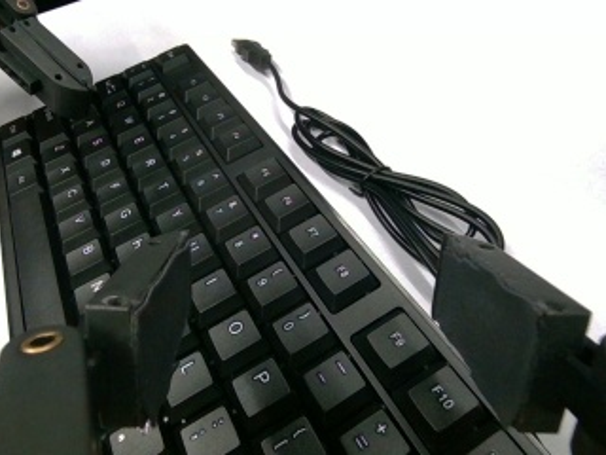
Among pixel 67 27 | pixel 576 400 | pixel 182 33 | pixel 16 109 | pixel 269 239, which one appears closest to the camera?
pixel 576 400

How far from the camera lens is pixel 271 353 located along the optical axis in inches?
5.03

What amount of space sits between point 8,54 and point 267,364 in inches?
6.92

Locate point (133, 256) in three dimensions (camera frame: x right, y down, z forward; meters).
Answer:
(-0.035, 0.006, 0.082)

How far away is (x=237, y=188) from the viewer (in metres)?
0.172

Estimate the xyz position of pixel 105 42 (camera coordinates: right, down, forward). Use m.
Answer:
(-0.154, -0.144, 0.308)

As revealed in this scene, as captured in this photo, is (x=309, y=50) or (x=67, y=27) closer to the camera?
(x=309, y=50)

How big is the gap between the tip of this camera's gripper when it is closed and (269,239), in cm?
4.2

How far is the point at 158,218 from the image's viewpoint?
16.3 centimetres

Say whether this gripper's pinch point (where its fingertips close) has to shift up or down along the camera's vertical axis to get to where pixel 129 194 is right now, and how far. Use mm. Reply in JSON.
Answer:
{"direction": "up", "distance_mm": 21}

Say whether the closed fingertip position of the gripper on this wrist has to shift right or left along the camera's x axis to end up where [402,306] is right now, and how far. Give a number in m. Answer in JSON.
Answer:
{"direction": "right", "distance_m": 0.031}

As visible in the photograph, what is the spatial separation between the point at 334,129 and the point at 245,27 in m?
0.151

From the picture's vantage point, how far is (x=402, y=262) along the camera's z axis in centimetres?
16.5

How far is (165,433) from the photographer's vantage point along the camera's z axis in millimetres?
117

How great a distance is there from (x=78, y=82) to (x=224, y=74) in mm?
102

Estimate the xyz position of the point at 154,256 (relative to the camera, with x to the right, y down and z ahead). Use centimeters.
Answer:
(-3.0, 0.6, 8.2)

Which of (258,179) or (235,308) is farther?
(258,179)

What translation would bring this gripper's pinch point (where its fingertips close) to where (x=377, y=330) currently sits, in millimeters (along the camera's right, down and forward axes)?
(22, 24, 12)

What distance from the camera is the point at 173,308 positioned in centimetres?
8.2

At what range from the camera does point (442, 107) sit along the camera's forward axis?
22.0cm

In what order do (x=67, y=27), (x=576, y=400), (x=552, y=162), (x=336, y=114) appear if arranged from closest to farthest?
(x=576, y=400)
(x=552, y=162)
(x=336, y=114)
(x=67, y=27)

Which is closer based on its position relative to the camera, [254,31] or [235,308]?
[235,308]

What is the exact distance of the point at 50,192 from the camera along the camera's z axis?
0.600 ft

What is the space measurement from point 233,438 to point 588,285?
0.131m

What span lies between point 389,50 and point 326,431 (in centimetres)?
22.5

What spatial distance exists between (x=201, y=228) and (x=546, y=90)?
18.9 centimetres

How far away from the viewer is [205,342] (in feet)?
0.435
